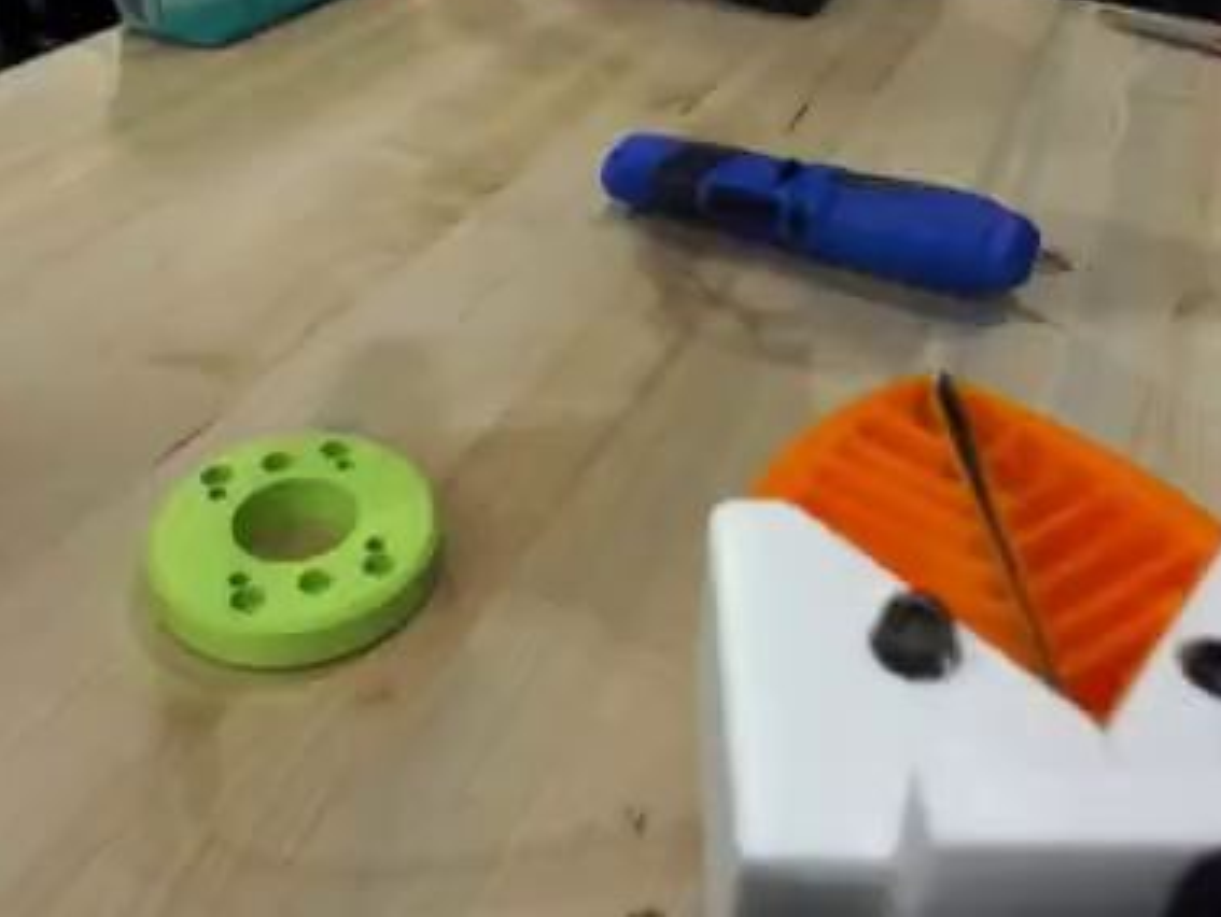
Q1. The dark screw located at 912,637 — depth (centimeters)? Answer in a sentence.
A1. The camera is separated from the dark screw located at 912,637 by 11.0 centimeters.

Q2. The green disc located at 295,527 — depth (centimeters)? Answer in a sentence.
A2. The camera is separated from the green disc located at 295,527 by 38.1 centimeters.

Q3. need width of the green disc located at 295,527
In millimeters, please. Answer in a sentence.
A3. Edge to edge, the green disc located at 295,527 spans 84 millimeters.

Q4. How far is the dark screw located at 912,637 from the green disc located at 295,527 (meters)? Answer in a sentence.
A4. The actual distance between the dark screw located at 912,637 and the green disc located at 295,527 is close to 0.306 meters.

